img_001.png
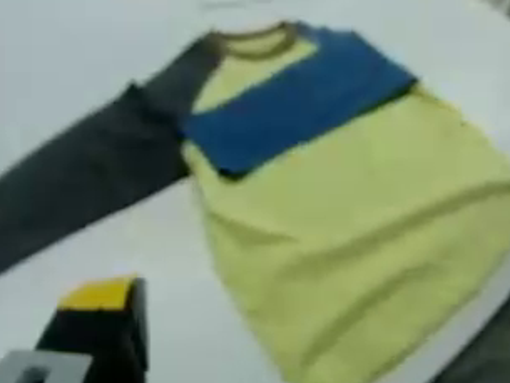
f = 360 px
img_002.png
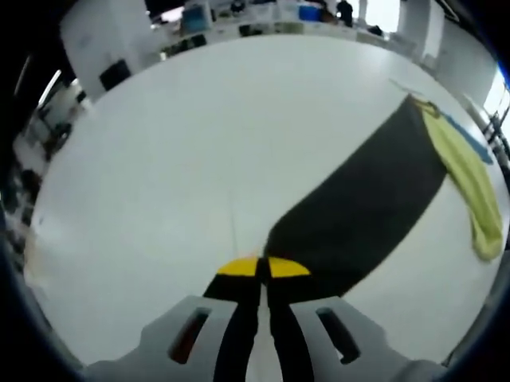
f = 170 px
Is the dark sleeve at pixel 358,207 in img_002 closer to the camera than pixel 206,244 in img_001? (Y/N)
Y
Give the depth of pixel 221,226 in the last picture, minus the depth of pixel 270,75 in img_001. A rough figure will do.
-27 centimetres
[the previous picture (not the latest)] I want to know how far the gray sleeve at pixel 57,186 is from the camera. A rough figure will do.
31 centimetres
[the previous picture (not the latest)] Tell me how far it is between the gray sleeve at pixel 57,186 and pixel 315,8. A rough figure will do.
49 centimetres
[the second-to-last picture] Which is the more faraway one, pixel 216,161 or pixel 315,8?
Pixel 315,8
